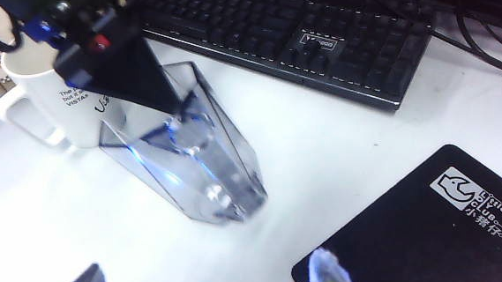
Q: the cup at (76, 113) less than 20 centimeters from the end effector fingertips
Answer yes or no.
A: No
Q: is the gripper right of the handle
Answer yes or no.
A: Yes
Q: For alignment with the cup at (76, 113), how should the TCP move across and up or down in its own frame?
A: 16.7 centimeters to the left; 13.4 centimeters down
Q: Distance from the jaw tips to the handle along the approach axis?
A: 26.5 centimeters
